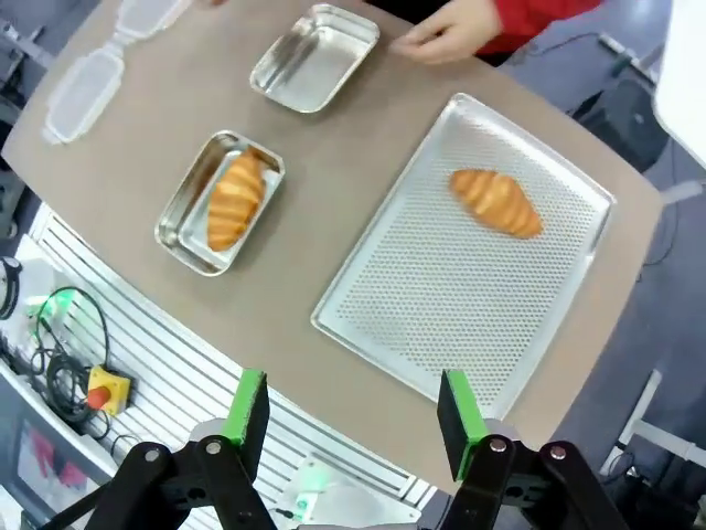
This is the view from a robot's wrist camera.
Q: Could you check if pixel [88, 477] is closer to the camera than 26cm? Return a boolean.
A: false
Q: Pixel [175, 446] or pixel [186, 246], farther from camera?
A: pixel [175, 446]
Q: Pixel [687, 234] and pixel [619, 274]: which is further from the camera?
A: pixel [687, 234]
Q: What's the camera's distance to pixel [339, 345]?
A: 54.4cm
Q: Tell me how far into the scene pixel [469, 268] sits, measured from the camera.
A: 54.1cm
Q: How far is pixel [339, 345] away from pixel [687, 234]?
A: 177.8cm
